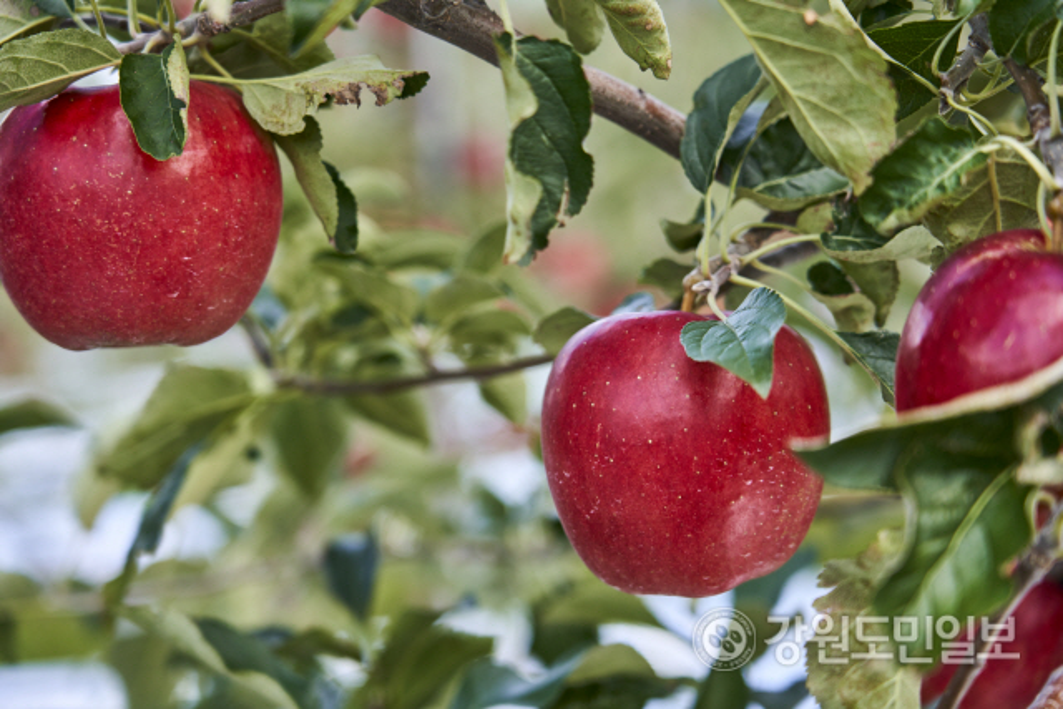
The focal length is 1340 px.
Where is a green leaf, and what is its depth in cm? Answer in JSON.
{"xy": [543, 140], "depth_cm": 39.4}
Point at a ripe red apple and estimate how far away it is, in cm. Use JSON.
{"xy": [680, 455], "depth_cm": 39.7}
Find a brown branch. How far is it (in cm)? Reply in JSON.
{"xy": [404, 382], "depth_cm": 59.5}
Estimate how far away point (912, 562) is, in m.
0.317
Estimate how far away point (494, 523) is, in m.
0.782
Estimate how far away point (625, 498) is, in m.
0.402
